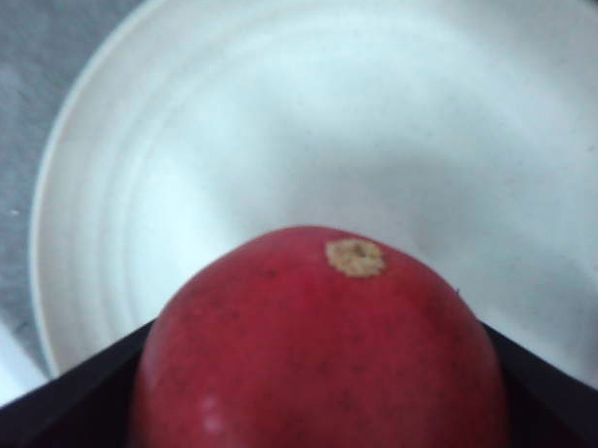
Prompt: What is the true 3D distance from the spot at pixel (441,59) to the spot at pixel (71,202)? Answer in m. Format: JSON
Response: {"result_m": 0.129}

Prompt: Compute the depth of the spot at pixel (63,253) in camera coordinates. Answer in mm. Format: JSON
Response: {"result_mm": 158}

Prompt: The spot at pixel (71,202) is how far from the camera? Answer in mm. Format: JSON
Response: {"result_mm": 154}

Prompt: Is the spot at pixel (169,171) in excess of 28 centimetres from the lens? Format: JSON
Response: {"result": false}

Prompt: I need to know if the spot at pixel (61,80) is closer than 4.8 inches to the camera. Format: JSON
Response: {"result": false}

